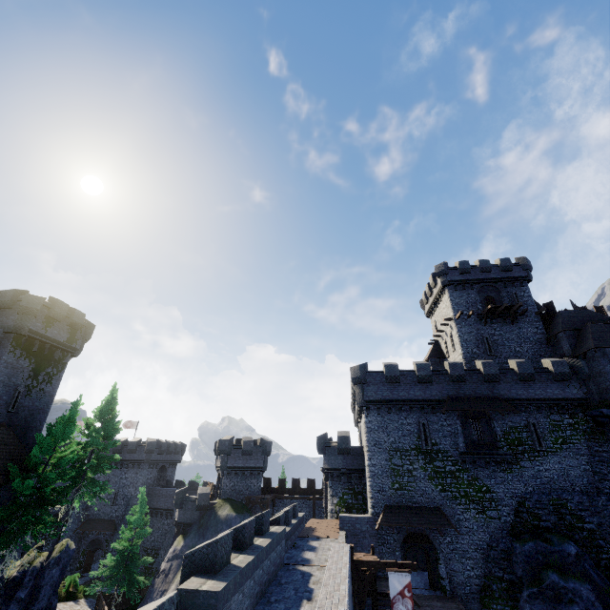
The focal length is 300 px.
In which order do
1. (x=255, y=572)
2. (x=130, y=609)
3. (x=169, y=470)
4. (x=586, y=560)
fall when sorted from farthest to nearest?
(x=169, y=470) > (x=130, y=609) > (x=586, y=560) > (x=255, y=572)

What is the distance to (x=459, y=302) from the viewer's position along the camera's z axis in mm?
38844

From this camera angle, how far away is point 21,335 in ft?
88.8

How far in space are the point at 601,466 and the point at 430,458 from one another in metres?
13.3

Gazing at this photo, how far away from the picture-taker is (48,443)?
22438 millimetres

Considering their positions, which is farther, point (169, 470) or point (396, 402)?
point (169, 470)

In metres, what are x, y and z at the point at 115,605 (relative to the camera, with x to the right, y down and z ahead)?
(-19.78, 31.44, 31.89)

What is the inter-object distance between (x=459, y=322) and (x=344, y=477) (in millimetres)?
22577

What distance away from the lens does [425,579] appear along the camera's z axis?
25.6 meters

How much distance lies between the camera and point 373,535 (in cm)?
2478

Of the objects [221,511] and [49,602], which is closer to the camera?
[49,602]

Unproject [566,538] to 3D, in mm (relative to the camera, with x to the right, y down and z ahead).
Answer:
(18671, 16698, 21766)

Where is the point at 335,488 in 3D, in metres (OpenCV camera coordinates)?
(3.14, 19.19, 31.91)

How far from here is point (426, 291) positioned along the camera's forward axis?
46062 millimetres

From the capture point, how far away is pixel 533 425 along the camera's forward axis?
1054 inches

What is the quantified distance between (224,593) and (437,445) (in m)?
23.3

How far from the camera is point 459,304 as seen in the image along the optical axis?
38750 mm

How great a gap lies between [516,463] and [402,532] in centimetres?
1117

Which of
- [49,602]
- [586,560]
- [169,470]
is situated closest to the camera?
[586,560]

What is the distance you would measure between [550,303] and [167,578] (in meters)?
53.0

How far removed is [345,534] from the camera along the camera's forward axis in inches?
949

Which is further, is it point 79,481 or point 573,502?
point 79,481

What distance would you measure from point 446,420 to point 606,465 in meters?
12.2
